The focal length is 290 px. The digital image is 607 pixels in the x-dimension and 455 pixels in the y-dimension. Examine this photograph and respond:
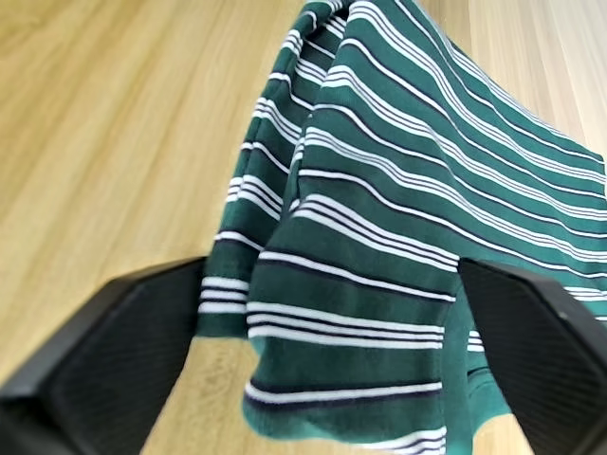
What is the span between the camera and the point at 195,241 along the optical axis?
0.121m

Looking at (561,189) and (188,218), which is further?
(561,189)

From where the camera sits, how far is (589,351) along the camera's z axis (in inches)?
1.99

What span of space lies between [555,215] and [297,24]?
20.6 cm

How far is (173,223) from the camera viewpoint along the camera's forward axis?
0.119 meters

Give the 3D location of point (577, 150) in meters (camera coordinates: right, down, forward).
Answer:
(0.227, -0.078, 0.241)

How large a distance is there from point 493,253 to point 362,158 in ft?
0.315

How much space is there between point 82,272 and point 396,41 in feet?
0.596

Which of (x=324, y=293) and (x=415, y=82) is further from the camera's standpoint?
(x=415, y=82)

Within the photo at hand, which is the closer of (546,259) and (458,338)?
(458,338)

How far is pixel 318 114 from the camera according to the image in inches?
4.55

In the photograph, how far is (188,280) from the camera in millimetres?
78

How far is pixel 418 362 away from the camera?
4.38 inches

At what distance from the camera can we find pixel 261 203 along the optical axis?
4.00 inches

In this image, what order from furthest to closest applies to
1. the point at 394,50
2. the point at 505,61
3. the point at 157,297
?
the point at 505,61 > the point at 394,50 > the point at 157,297

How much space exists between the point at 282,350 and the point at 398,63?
0.503 ft

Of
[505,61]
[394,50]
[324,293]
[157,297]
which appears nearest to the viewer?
[157,297]

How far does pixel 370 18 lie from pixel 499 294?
14.1cm

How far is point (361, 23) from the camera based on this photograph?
0.136 meters

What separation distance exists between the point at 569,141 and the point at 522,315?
26.1 centimetres

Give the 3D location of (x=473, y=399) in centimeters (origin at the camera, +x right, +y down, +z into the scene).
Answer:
(7.2, 6.9, 12.5)

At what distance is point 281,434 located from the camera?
8.5 centimetres

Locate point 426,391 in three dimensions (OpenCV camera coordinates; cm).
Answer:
(4.4, 5.6, 10.9)
